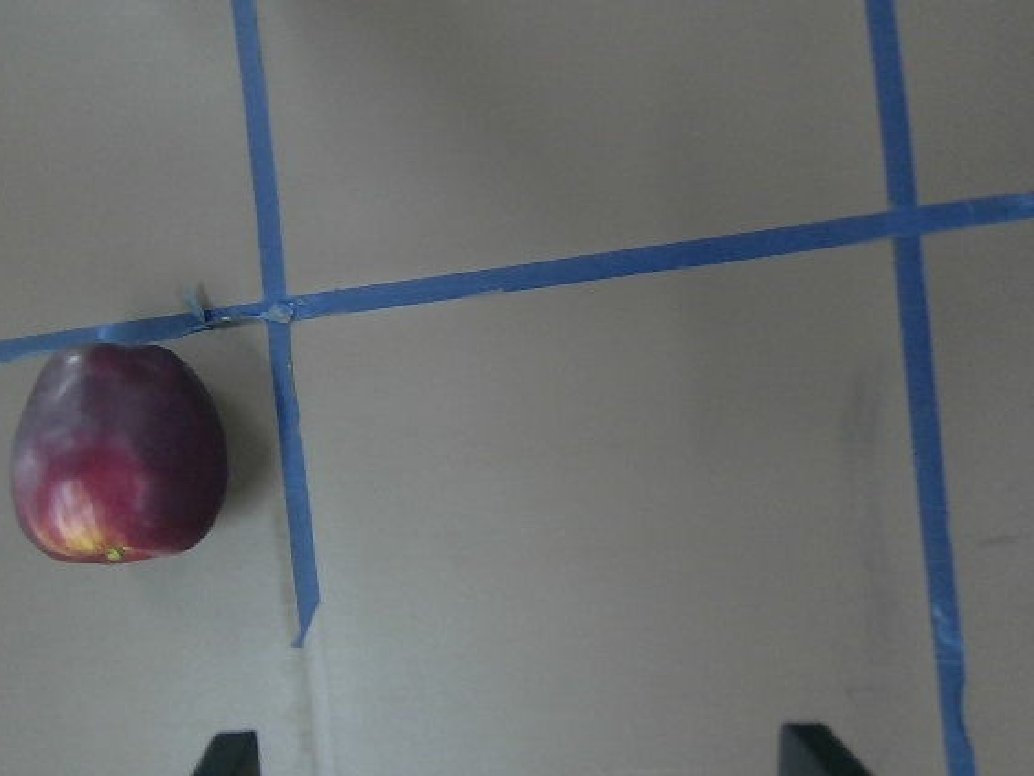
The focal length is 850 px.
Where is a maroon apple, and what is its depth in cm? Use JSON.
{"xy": [120, 450], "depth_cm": 30.1}
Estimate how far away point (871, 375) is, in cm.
31.3
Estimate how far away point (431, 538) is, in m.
0.343
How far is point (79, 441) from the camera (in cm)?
30.0
